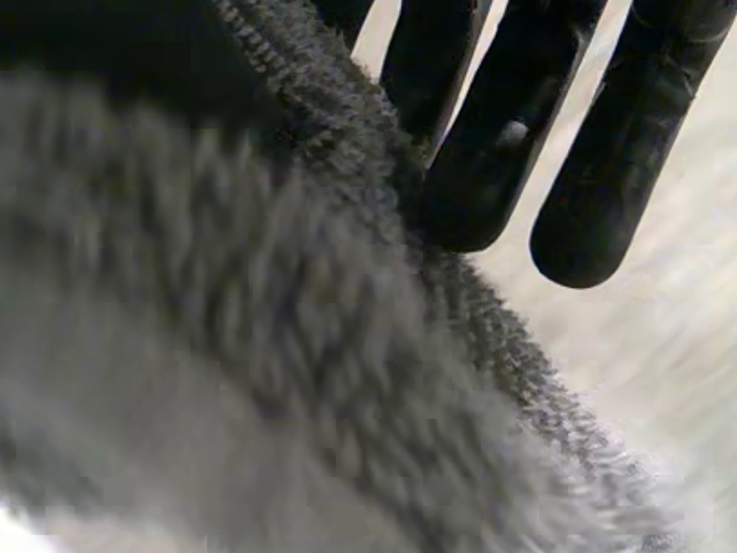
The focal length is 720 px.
Find the distance between the surface at (703,370) and the camera. Measure in centimetres.
Answer:
60.5 cm
quick q: the surface at (373,37) under 200 cm from the cam?
Answer:
Yes
Please tell me the depth of the surface at (688,510) as seen from the camera. Measure in centimetres.
Answer:
58.1 cm
Using depth, how far is the surface at (590,305) from the surface at (703,370) (centimetres)?
Answer:
10.6 cm
The surface at (730,298): less than 100 cm from camera?
Answer:
Yes
Please report the distance between the lens and the surface at (710,408). Measure in centimetres.
Answer:
59.6 cm
distance camera the surface at (590,305)
Measure in centimetres.
Answer:
64.1 cm
How far is the surface at (730,298) away from the surface at (710,408) (centimetres)?
Answer:
9.7 cm
